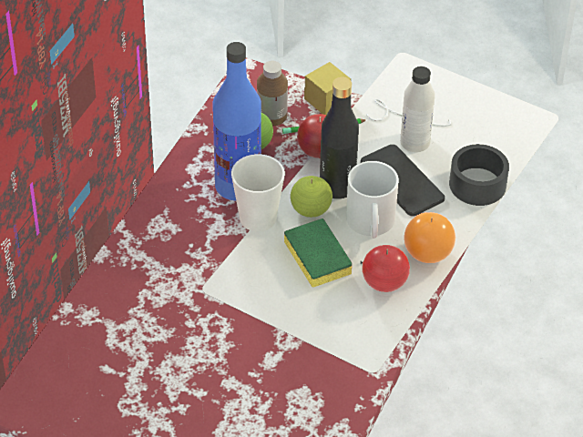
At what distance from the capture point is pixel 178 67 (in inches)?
170.95

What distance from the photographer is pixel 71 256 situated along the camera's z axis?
127.10 inches

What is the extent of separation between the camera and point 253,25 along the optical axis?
445.0 cm

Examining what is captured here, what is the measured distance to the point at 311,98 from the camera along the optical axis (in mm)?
3032

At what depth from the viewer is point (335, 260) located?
2.768 m

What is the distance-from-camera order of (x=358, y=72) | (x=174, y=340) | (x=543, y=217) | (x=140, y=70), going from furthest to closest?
(x=358, y=72) > (x=543, y=217) > (x=140, y=70) > (x=174, y=340)

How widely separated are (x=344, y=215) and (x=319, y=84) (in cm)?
25.9

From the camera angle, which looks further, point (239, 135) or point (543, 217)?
point (543, 217)

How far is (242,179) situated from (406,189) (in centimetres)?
27.6

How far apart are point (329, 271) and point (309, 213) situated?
0.411ft

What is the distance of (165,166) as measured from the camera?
2939mm

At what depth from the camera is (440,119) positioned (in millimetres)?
3021

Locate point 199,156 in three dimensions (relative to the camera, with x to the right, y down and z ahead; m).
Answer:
(-0.153, -0.104, 2.956)

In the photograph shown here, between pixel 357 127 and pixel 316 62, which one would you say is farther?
pixel 316 62

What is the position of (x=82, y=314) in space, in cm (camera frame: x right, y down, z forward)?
(-32.2, 14.8, 272.3)

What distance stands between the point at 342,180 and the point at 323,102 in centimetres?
19.8

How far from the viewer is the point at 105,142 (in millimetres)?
3202

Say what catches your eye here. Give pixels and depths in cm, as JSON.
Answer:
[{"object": "phone", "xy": [410, 181], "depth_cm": 291.0}, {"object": "bottle", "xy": [339, 139], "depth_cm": 279.1}]
